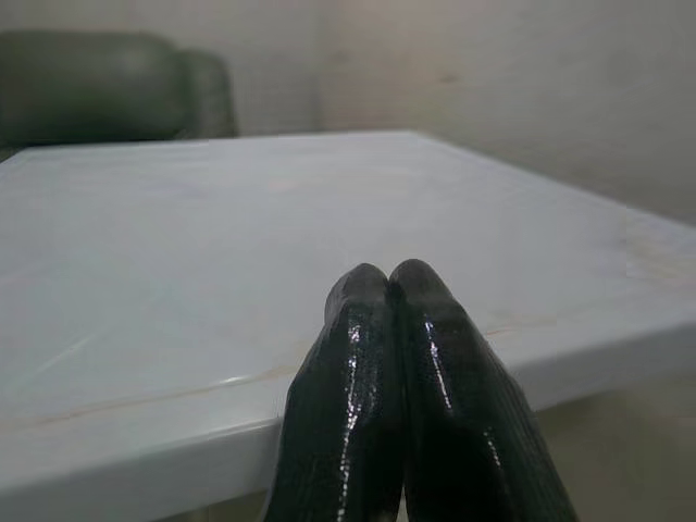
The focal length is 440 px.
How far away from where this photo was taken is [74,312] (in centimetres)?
29.4

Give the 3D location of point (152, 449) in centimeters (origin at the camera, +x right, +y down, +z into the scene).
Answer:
(-8.3, 8.3, 18.9)

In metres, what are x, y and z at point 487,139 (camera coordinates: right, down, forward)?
(0.308, -0.254, 0.966)

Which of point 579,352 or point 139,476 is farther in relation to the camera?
point 579,352

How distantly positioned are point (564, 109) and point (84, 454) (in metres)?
0.92

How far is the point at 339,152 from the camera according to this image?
0.85 meters

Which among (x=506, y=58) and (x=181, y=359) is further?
(x=506, y=58)

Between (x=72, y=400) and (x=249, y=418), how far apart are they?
9.1 centimetres

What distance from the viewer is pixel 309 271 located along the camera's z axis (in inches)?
14.06

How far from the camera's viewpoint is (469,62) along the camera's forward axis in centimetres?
98.0

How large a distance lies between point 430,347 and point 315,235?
0.37m

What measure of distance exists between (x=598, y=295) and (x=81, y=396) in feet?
1.09

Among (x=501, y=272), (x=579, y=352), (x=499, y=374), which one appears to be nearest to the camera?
(x=499, y=374)

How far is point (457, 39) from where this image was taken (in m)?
1.00

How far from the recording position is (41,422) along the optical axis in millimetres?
205

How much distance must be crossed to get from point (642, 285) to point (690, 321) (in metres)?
0.05

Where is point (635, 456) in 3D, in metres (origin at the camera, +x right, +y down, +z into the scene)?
(0.554, 0.385, 0.844)

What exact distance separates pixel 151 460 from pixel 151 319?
11.7 centimetres

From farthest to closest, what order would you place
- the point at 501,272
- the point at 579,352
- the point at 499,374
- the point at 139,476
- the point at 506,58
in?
the point at 506,58 → the point at 501,272 → the point at 579,352 → the point at 139,476 → the point at 499,374

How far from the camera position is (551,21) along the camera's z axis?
0.84m

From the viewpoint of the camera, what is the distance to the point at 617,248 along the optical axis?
40.0 cm

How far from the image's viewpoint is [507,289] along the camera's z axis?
32.6 centimetres

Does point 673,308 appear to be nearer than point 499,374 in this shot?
No
